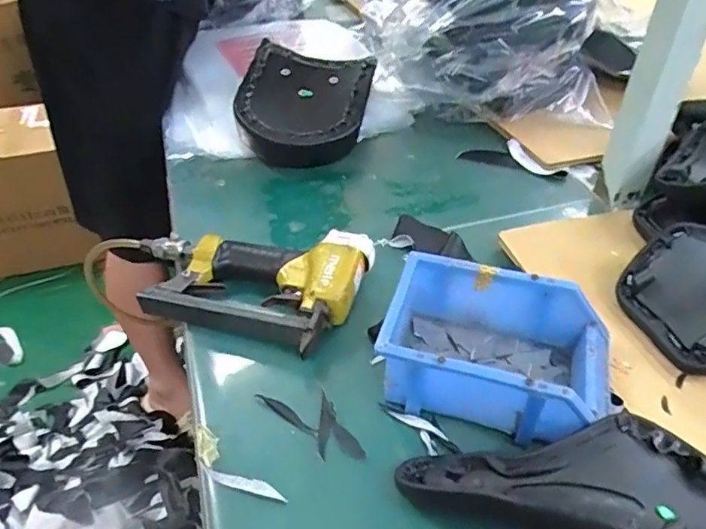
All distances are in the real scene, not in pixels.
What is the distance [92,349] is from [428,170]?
3.612ft

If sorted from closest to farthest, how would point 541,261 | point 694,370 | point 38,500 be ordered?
point 694,370 < point 541,261 < point 38,500

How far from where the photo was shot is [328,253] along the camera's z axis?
54.6 cm

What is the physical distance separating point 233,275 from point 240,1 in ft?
2.399

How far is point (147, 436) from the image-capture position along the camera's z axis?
115.7 cm

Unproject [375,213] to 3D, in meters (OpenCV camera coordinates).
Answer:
(0.027, -0.063, 0.683)

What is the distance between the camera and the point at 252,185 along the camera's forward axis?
0.717 m

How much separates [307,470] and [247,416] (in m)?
0.073

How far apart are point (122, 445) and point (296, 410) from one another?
31.28 inches

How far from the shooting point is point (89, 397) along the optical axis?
1328 mm

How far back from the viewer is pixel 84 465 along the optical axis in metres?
1.081

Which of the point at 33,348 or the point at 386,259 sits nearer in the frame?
the point at 386,259

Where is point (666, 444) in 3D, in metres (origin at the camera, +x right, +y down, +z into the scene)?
(0.211, 0.121, 0.377)

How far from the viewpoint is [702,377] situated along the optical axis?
0.469 meters

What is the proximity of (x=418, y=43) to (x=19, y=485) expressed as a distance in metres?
1.116

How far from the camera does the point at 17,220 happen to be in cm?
155.3

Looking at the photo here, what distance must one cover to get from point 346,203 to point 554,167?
0.926 ft

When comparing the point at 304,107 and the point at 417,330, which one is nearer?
the point at 417,330

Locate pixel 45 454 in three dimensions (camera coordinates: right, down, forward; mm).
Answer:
(-662, 410, 1207)

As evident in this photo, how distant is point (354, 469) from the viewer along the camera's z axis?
0.428 metres

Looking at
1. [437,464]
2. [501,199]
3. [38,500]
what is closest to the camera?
[437,464]

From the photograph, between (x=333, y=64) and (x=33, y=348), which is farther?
(x=33, y=348)

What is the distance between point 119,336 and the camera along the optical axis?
1.489 m
